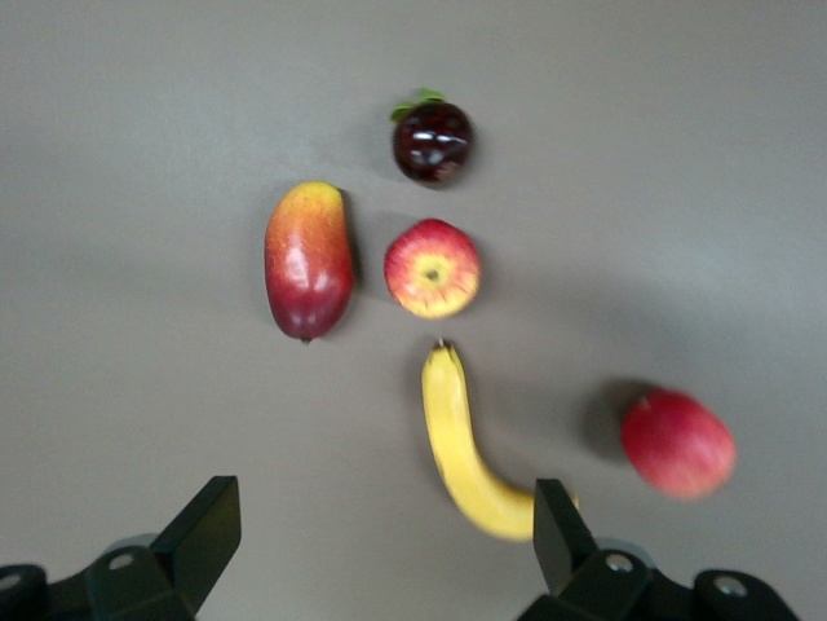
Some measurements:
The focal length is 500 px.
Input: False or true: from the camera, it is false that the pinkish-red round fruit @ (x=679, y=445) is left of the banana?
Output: True.
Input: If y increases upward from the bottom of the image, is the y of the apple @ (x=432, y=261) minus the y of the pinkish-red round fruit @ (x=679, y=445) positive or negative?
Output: Positive.
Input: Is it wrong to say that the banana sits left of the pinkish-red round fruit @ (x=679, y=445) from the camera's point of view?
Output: No.
